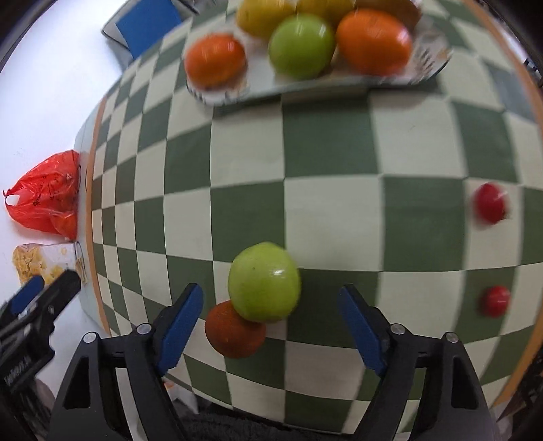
Distance, the spot at <261, 396> to the loose green apple at pixel <265, 281>? Answer in a sentence.
Answer: My estimate is 19.7 centimeters.
Which has the larger distance to the camera, the plate at pixel <305, 84> or the spot at <269, 360>? Answer in a sentence.
Answer: I think the spot at <269, 360>.
How far is the spot at <303, 241> from where the picture was taken? Tell me briefly.
Answer: Looks like 17.9 centimeters.
Tell me the distance between the camera and the loose green apple at pixel <265, 281>. Tell me briefly.
Answer: 14.6 centimeters from the camera.
Please tell me the depth of the spot at <261, 396> as seen from the camera. Tell me briefly.
Answer: 21.3 centimeters or so.
Let me know the depth of the loose orange at pixel <234, 331>. Tell me briefly.
Answer: 16.0 centimeters or so.
